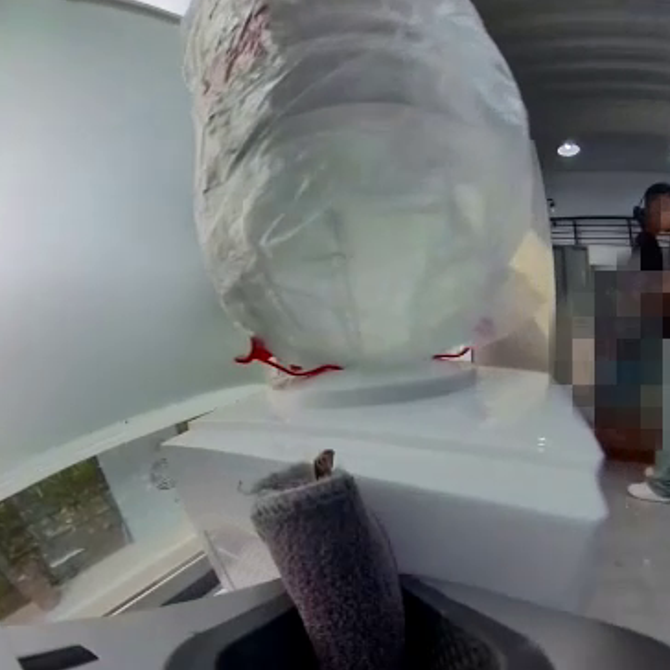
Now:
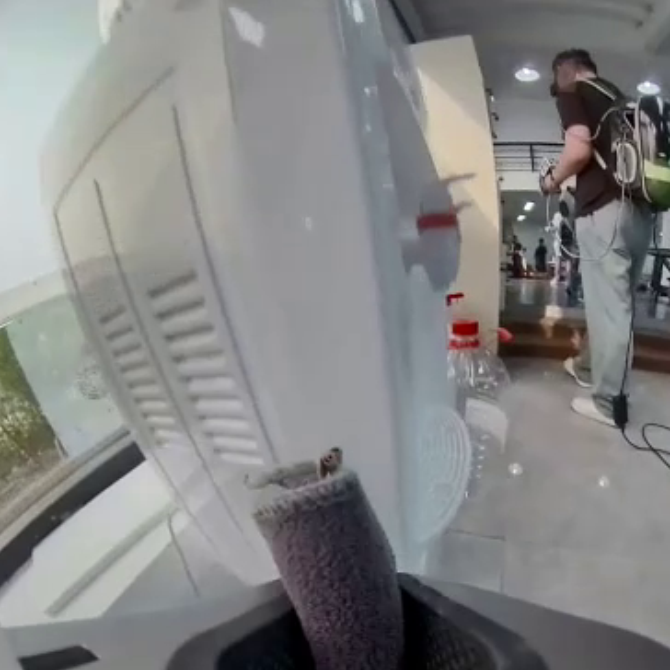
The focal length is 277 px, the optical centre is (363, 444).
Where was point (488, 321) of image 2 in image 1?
hidden
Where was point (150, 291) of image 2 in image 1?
hidden
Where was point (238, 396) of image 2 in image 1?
out of view
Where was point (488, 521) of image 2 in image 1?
hidden
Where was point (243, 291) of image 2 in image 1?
out of view
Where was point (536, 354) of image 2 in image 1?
hidden
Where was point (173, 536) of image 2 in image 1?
out of view
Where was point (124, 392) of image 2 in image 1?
hidden
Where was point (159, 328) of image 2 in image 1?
hidden
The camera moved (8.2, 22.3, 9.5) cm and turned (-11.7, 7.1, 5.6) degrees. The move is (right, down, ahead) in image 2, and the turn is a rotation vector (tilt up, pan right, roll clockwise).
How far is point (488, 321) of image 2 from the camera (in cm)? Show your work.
In image 1: hidden, so can't triangulate
Estimated depth ≈ 130.7 cm
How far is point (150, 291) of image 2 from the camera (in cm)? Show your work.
In image 1: hidden, so can't triangulate
Estimated depth ≈ 13.2 cm
